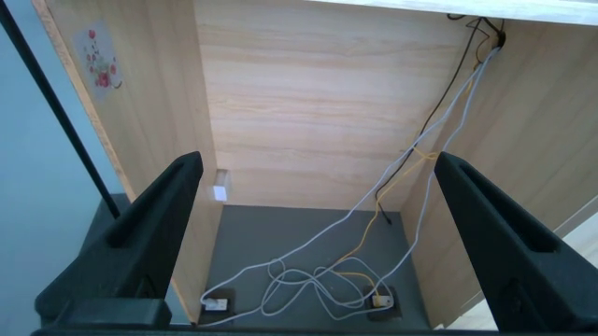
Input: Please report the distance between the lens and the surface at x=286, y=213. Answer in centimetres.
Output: 128.6 centimetres
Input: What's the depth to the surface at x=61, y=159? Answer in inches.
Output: 54.3 inches
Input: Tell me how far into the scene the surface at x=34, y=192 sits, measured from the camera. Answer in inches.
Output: 51.2 inches
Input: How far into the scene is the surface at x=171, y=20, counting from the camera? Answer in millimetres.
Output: 585 millimetres
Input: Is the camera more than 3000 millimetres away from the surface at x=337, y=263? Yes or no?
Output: No
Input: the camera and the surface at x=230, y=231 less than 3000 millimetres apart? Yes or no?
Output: Yes
